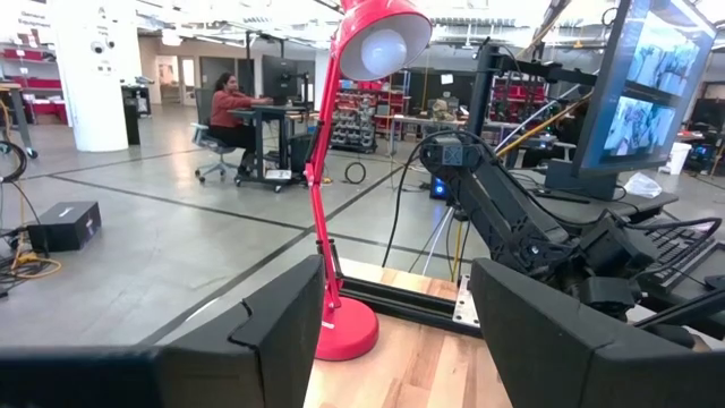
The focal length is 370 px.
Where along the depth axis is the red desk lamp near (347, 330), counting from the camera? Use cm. Close to 59.1 cm.
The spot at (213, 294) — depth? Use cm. The spot at (213, 294) sits about 218.5 cm away.
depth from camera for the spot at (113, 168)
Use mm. I'd estimate 4530 mm.
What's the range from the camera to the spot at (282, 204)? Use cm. Looks like 376.8 cm.
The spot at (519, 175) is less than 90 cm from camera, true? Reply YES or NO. NO.
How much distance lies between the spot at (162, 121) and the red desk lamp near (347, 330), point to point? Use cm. Straight line: 677.8 cm.
